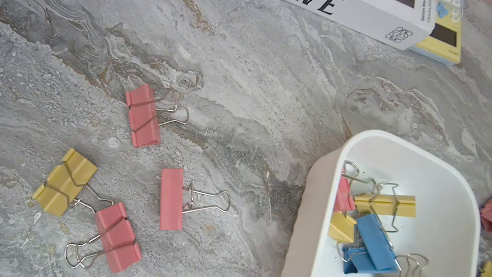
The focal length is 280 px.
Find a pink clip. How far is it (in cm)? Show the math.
Pixel: (115, 228)
Endpoints: (102, 243), (133, 232)
Size in the image = √((133 - 102)² + (243 - 232)²) = 33 px
True size ≈ 2.7 cm
Depth = focal length × true size / size in the image = 280 × 2.7 / 33 = 22.9 cm
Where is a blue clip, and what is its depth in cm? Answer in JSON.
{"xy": [376, 242], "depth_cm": 28.1}
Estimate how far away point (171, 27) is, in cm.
28.8
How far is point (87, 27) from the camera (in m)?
0.268
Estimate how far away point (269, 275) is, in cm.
27.4
